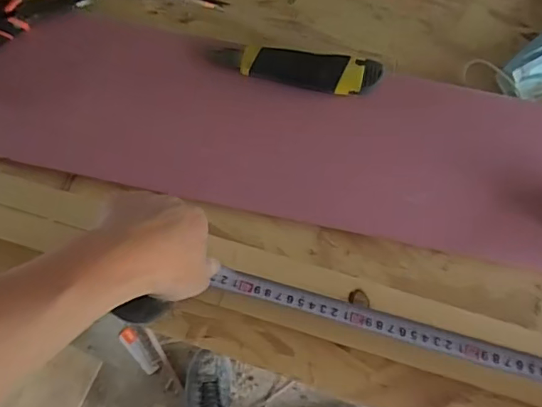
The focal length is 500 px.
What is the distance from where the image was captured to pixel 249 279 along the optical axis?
448 mm

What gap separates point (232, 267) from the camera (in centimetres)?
45.0

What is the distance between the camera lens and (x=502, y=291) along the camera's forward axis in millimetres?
466

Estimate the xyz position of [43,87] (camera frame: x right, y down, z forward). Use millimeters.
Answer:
(-239, -121, 526)

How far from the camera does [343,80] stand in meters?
0.493

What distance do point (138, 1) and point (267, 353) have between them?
0.383 metres

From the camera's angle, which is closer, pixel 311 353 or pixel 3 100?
pixel 311 353

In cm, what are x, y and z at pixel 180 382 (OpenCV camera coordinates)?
(-21.6, 42.5, 119.6)

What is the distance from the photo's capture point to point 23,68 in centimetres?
51.6

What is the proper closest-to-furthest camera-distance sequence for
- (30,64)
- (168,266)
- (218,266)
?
(168,266) < (218,266) < (30,64)

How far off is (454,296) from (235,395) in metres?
0.863

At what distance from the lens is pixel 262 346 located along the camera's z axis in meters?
0.452

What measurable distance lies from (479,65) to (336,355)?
323mm

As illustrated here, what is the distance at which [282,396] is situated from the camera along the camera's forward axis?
3.955 feet

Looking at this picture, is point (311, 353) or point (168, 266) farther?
point (311, 353)

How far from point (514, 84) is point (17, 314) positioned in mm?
484

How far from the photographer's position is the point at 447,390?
445mm

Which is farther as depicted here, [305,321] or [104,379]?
[104,379]

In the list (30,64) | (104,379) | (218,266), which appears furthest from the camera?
(104,379)

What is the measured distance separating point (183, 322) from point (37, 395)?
36.39 inches

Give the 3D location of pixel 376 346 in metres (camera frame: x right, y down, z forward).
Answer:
(0.095, 0.128, 0.450)

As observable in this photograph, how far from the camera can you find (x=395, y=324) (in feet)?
1.430

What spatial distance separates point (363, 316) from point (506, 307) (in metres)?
0.140
